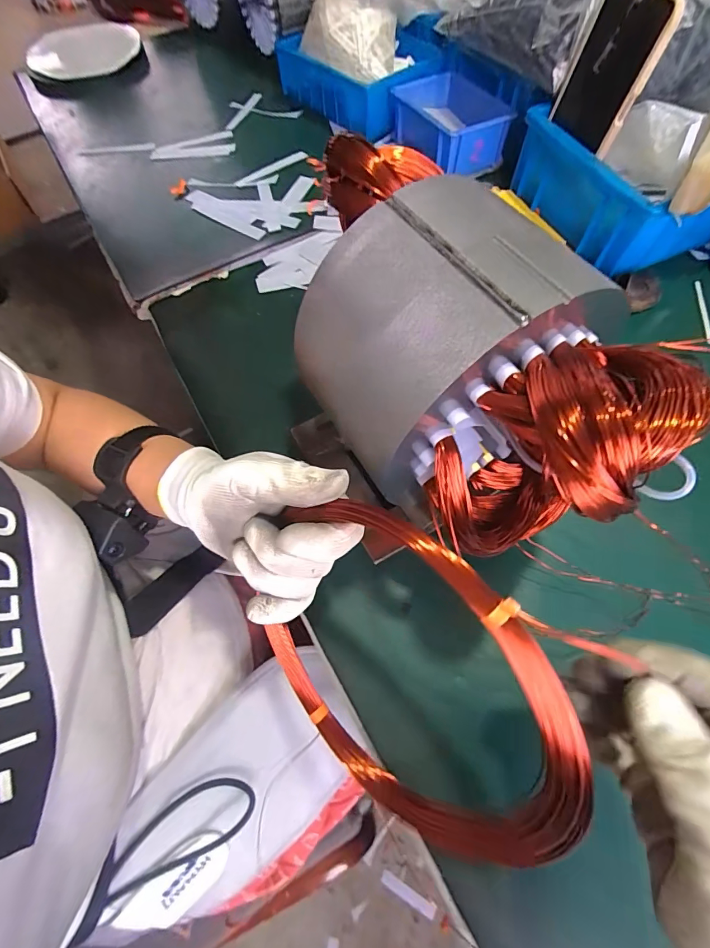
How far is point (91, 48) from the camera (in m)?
0.728
